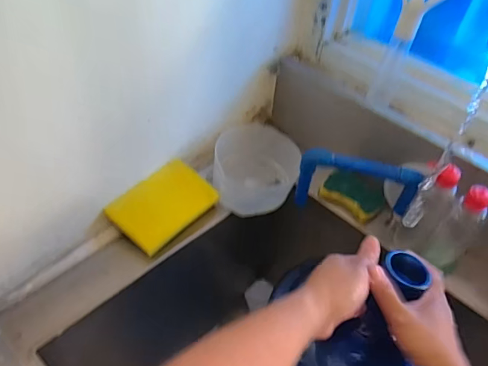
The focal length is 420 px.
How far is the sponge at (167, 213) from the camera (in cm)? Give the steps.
Opposite edges: (124, 235), (198, 174)
Physical span ≈ 14.6 cm
Apparent span = √((198 - 124)² + (235 - 174)²) = 96 px
Distance = focal length · physical span / apparent span = 420 · 14.6 / 96 = 63.9 cm
